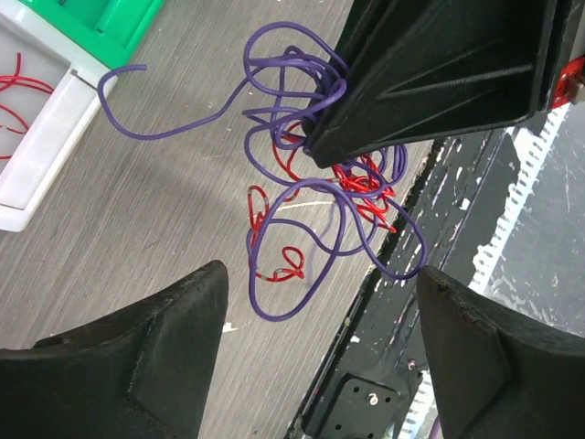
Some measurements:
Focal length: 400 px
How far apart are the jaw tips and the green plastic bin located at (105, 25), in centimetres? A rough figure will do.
21

